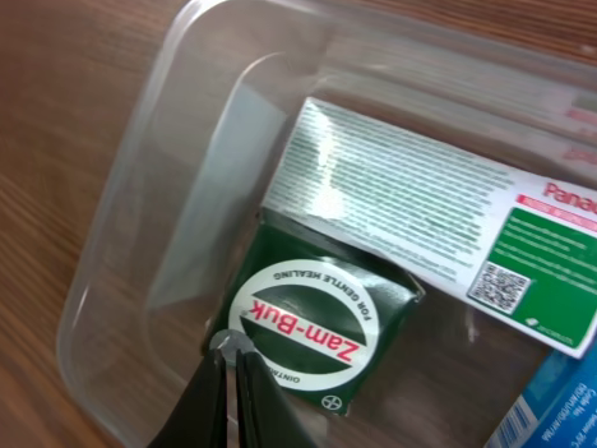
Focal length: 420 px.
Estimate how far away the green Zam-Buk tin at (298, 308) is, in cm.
16.2
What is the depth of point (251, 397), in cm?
6.9
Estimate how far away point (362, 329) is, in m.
0.158
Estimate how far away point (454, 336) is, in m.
0.177
